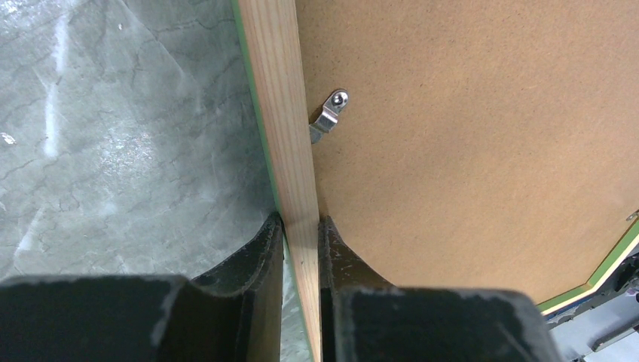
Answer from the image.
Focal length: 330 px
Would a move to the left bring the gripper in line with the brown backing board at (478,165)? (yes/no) no
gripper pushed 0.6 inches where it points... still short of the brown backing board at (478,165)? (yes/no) yes
